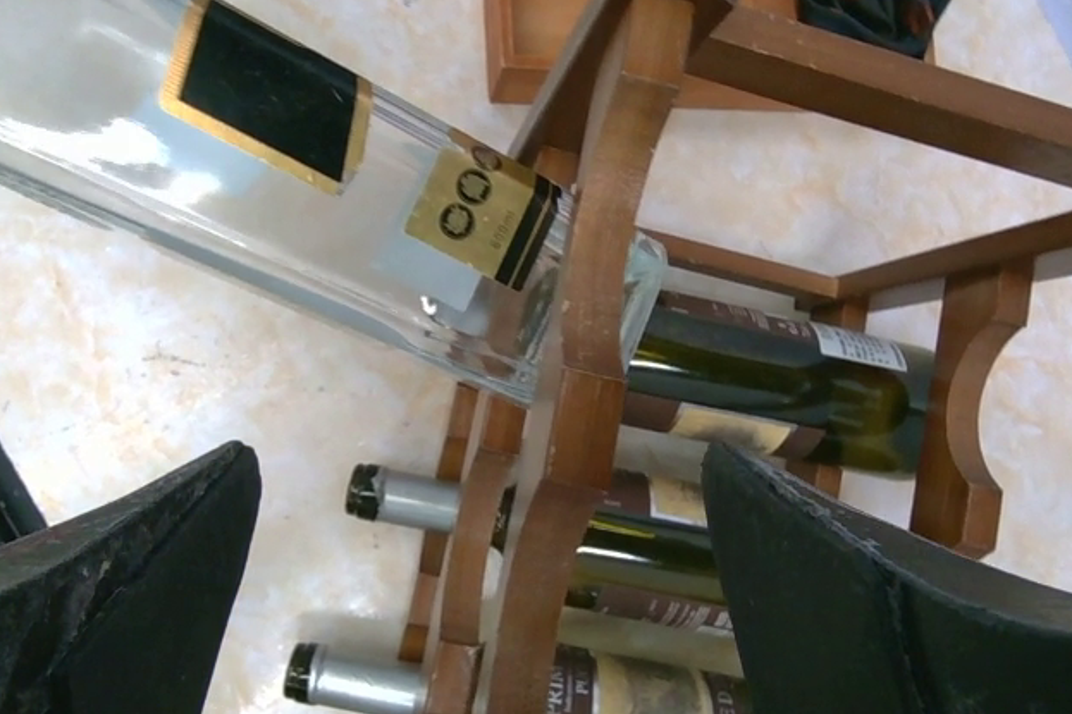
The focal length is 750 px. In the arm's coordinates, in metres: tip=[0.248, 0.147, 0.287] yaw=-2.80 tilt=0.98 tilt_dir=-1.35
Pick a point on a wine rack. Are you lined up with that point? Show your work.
Wine rack: pixel (665, 30)
Spot straight below the gripper: (399, 438)
Gap right in the image ≈ 0.045 m
Gap up in the image ≈ 0.100 m
Image right, in the arm's axes = (cos(yaw), sin(yaw)) = (cos(-2.80), sin(-2.80)) = (-0.942, -0.335)
Image up, in the arm's axes = (-sin(yaw), cos(yaw)) = (0.335, -0.942)
Move = gap right × image right + gap up × image up = 0.045 × (-0.942, -0.335) + 0.100 × (0.335, -0.942) = (-0.009, -0.109) m
Target = tip + move = (0.248, 0.147) + (-0.009, -0.109) = (0.239, 0.038) m
Distance to move = √((-0.009)² + (-0.109)²) = 0.109 m
Lined up (within 0.02 m)? 0.109 ≥ 0.02, so no
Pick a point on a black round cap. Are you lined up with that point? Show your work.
Black round cap: pixel (300, 663)
Spot straight below the gripper: (399, 438)
Gap right in the image ≈ -0.049 m
Gap up in the image ≈ -0.111 m
Image right, in the arm's axes = (cos(yaw), sin(yaw)) = (cos(-2.80), sin(-2.80)) = (-0.942, -0.335)
Image up, in the arm's axes = (-sin(yaw), cos(yaw)) = (0.335, -0.942)
Move = gap right × image right + gap up × image up = -0.049 × (-0.942, -0.335) + (-0.111) × (0.335, -0.942) = (0.009, 0.121) m
Target = tip + move = (0.248, 0.147) + (0.009, 0.121) = (0.257, 0.268) m
Distance to move = √(0.009² + 0.121²) = 0.121 m
Lined up (within 0.02 m)? 0.121 ≥ 0.02, so no
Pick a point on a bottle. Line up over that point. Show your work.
Bottle: pixel (78, 73)
Spot straight below the gripper: (399, 438)
Gap right in the image ≈ -0.092 m
Gap up in the image ≈ 0.089 m
Image right, in the arm's axes = (cos(yaw), sin(yaw)) = (cos(-2.80), sin(-2.80)) = (-0.942, -0.335)
Image up, in the arm's axes = (-sin(yaw), cos(yaw)) = (0.335, -0.942)
Move = gap right × image right + gap up × image up = -0.092 × (-0.942, -0.335) + 0.089 × (0.335, -0.942) = (0.116, -0.053) m
Target = tip + move = (0.248, 0.147) + (0.116, -0.053) = (0.364, 0.094) m
Distance to move = √(0.116² + (-0.053)²) = 0.128 m
Already lined up (within 0.02 m)? 0.128 ≥ 0.02, so no
